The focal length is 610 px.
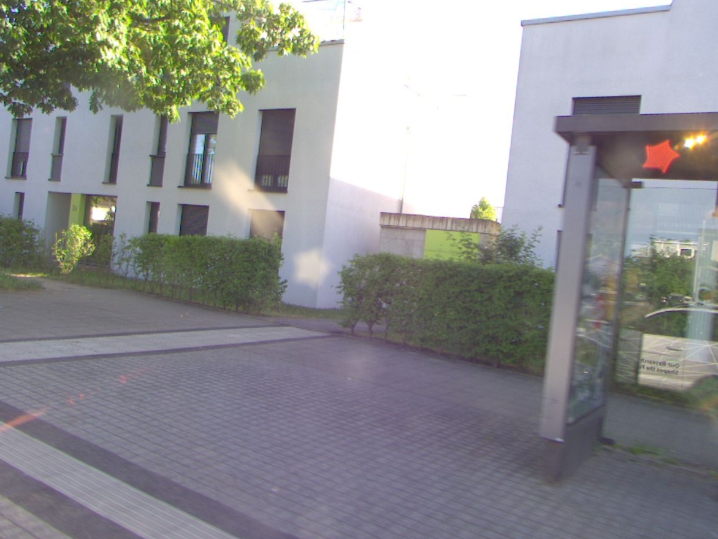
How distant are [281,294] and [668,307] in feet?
29.2

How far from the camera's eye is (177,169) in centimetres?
1975

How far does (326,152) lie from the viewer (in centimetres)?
1665

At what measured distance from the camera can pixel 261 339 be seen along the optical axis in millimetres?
8710

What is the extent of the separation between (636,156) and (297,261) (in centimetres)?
1326

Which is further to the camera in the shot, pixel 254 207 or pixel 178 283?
pixel 254 207

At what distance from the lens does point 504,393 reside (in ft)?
22.4

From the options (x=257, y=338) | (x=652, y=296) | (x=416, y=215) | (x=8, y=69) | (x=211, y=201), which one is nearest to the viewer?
(x=652, y=296)

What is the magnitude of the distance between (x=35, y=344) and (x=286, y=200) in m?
11.0

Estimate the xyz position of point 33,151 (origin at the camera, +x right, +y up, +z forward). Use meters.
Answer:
(-12.67, 4.39, 24.13)

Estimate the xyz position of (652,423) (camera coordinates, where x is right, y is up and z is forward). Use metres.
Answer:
(3.01, -1.52, 6.08)

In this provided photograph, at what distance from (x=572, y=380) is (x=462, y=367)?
167 inches

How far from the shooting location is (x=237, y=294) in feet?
37.5

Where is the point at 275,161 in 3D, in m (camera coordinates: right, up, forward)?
(-2.43, 3.05, 17.87)

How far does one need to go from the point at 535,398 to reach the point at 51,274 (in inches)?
528

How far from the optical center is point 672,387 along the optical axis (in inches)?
284

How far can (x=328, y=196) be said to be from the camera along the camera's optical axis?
16600mm

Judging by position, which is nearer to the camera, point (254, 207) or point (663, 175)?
point (663, 175)

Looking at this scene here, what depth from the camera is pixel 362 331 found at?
1107 cm

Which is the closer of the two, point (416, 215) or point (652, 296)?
point (652, 296)

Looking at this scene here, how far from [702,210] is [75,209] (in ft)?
66.6

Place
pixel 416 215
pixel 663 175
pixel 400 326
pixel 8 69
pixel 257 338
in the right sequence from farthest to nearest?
1. pixel 416 215
2. pixel 8 69
3. pixel 400 326
4. pixel 257 338
5. pixel 663 175

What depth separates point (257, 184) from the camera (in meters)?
18.1
